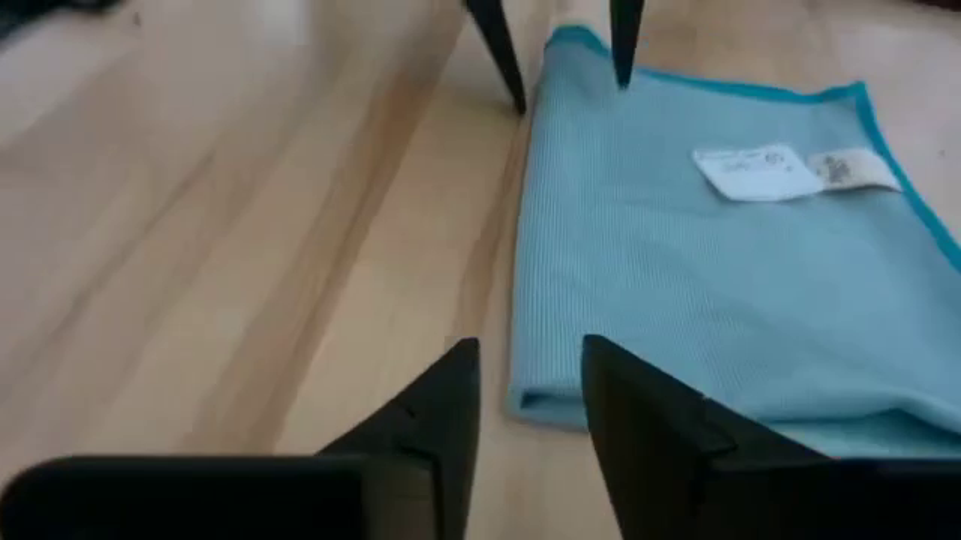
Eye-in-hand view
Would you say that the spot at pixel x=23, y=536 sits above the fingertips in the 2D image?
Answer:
No.
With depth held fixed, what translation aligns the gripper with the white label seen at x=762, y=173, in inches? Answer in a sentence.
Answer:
4.8 inches right and 0.8 inches up should do it.
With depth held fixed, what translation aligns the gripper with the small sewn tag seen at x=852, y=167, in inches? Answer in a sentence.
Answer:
6.5 inches right and 0.9 inches up should do it.
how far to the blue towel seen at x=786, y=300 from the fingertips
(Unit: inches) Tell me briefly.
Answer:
Estimated at 5.0 inches.
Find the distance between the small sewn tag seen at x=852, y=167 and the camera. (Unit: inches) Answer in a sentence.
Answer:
The depth is 9.1 inches.
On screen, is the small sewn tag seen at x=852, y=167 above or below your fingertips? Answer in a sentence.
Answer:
In the camera image, the small sewn tag seen at x=852, y=167 is above the fingertips.
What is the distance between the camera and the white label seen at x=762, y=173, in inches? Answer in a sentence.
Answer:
The white label seen at x=762, y=173 sits about 9.0 inches away.
